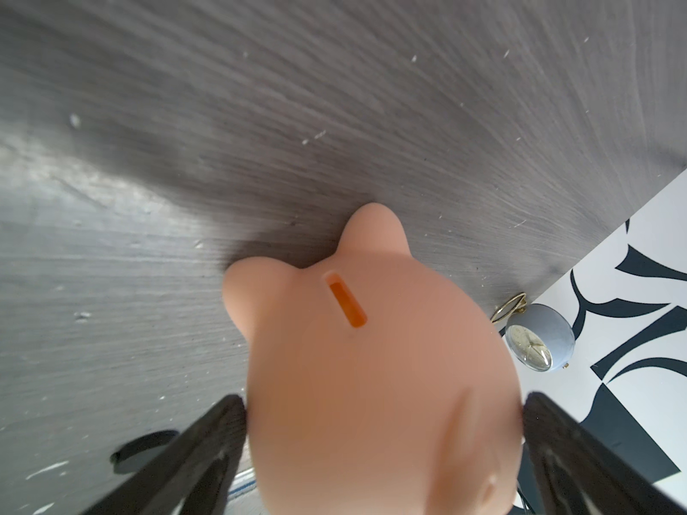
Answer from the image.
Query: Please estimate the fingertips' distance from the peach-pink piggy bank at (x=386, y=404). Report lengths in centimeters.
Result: approx. 2.5 cm
